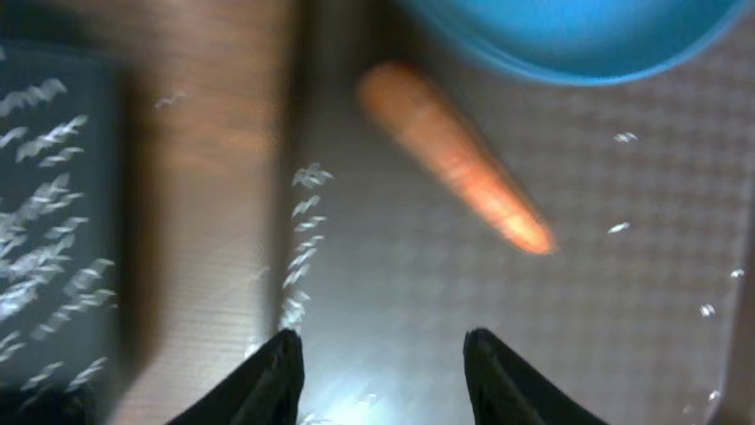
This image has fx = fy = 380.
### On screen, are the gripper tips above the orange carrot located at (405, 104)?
no

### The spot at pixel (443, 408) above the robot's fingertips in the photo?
no

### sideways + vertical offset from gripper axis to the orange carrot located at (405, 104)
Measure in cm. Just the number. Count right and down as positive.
(1.3, -3.7)

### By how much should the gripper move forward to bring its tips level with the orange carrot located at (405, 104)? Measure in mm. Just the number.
120

